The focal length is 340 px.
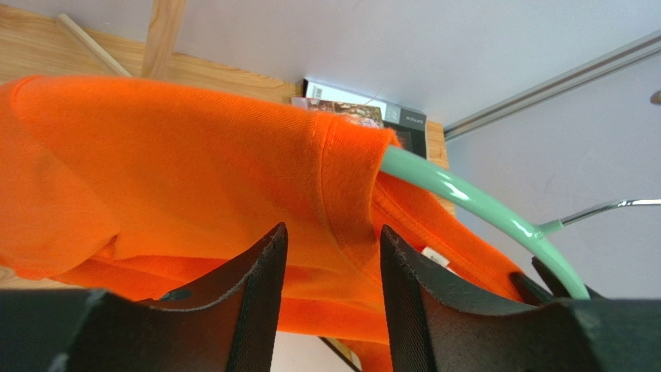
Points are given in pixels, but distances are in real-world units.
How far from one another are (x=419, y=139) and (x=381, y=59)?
0.242 metres

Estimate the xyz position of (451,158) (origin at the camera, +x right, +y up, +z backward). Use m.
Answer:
(0.311, 0.083, -0.898)

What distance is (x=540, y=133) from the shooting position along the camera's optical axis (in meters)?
0.713

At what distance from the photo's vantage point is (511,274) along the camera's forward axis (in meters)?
0.213

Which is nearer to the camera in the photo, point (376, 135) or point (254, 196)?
point (376, 135)

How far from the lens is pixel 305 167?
0.137m

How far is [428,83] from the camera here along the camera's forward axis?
26.31 inches

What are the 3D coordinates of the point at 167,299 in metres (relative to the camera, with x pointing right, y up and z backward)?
(-0.035, -0.023, -0.069)

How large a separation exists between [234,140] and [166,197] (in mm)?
62

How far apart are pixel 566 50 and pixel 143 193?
699mm

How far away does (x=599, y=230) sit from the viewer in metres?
0.615

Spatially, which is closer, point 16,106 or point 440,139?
point 16,106

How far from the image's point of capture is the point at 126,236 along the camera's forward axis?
0.208 meters

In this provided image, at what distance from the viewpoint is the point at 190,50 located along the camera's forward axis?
0.522 m

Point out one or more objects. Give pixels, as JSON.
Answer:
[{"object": "hanger", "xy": [466, 198]}]

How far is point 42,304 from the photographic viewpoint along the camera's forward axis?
33 mm

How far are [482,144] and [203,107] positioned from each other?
2.654 feet

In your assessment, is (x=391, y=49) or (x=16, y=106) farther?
(x=391, y=49)
